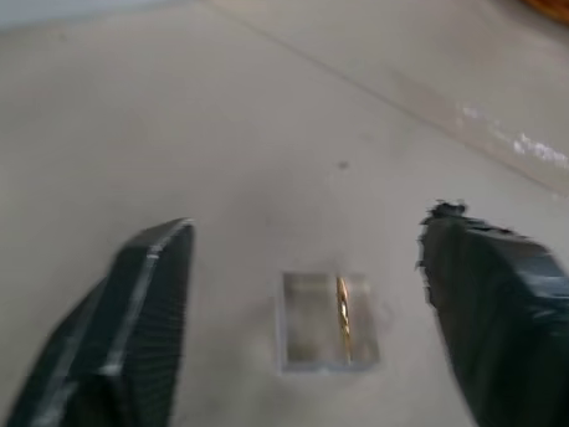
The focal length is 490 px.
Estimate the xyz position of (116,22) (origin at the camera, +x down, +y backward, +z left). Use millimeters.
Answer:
(-98, -243, 86)

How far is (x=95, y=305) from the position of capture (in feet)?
0.220

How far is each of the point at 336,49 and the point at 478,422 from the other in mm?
216

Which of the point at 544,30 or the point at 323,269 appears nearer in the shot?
the point at 323,269

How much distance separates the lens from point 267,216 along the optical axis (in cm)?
19.0

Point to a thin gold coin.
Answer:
(342,315)

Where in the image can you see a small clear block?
[309, 328]

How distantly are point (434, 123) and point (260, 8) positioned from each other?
0.113 m

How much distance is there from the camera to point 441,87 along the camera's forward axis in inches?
10.05

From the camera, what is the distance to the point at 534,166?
23.5 centimetres

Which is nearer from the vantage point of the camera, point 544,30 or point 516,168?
point 516,168

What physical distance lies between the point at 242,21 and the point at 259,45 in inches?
0.78

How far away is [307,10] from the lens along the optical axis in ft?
0.890

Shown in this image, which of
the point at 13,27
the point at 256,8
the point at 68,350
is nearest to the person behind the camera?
the point at 68,350

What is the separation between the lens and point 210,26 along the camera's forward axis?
253mm

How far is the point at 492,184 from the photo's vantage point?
0.226 meters

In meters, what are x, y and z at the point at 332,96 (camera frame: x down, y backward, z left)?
(-0.058, -0.240, -0.023)

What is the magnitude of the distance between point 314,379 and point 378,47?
183 mm

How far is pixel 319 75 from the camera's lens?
24.6 centimetres
